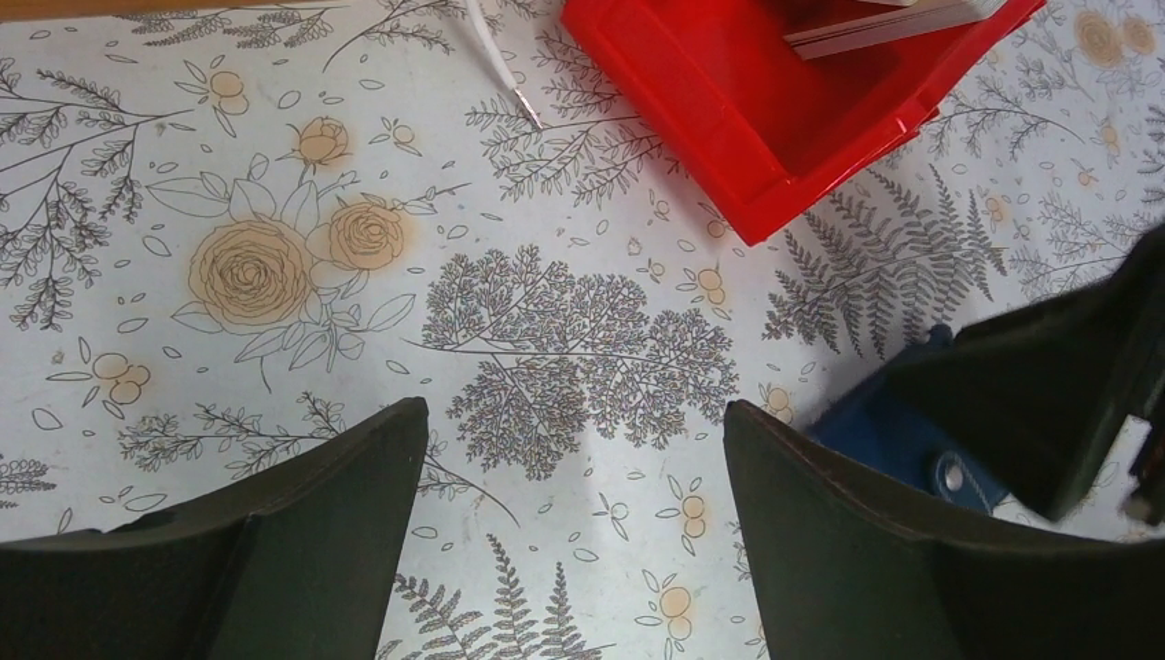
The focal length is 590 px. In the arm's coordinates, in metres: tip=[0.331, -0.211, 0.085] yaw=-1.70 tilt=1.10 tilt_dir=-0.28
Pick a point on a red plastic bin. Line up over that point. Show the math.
Red plastic bin: pixel (774, 123)
Spot straight below the gripper: (518, 427)
Offset right in the picture ≈ 0.117 m
Offset up in the picture ≈ 0.145 m
Picture right, in the arm's axes = (cos(yaw), sin(yaw)) = (cos(-1.70), sin(-1.70)) = (-0.129, -0.992)
Picture up, in the arm's axes = (-sin(yaw), cos(yaw)) = (0.992, -0.129)
Move = offset right × picture right + offset up × picture up = 0.117 × (-0.129, -0.992) + 0.145 × (0.992, -0.129) = (0.129, -0.135) m
New position = tip + move = (0.331, -0.211) + (0.129, -0.135) = (0.460, -0.346) m
Distance to move = √(0.129² + (-0.135)²) = 0.187 m
Already lined up (within 0.02 m)? 0.187 ≥ 0.02, so no
